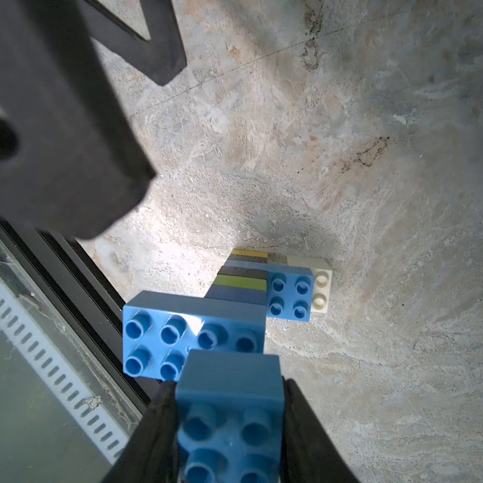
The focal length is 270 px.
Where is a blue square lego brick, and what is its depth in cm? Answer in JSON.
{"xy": [229, 393], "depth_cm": 7.9}
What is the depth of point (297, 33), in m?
0.211
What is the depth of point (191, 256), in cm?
25.4
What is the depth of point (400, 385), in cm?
25.1
